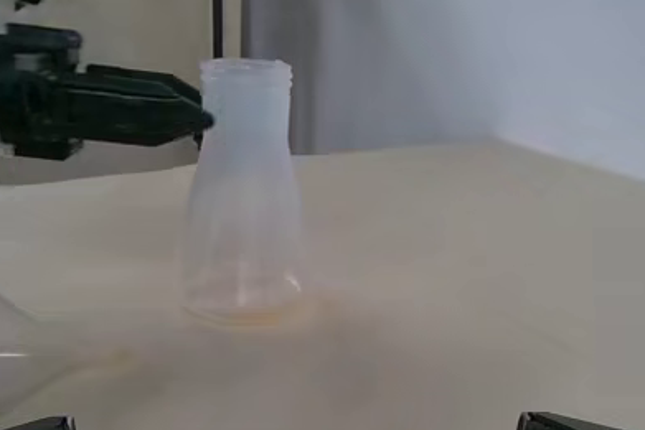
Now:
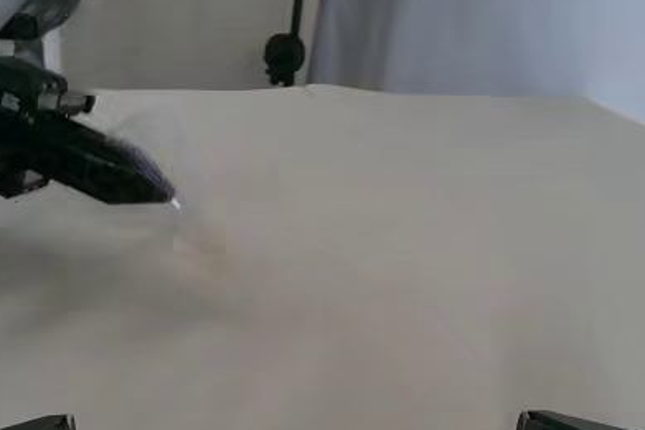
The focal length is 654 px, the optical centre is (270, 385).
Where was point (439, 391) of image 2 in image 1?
out of view
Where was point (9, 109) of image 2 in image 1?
moved
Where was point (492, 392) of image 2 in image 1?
out of view
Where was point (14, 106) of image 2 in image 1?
moved
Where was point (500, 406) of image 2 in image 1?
out of view
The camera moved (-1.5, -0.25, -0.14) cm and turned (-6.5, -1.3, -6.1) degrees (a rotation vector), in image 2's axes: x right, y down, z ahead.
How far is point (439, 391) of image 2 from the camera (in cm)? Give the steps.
Match in image 1: out of view, so can't triangulate
Depth ~ 28.3 cm
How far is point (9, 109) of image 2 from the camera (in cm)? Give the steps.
Match in image 1: it moved, so can't triangulate
Depth ~ 29.3 cm
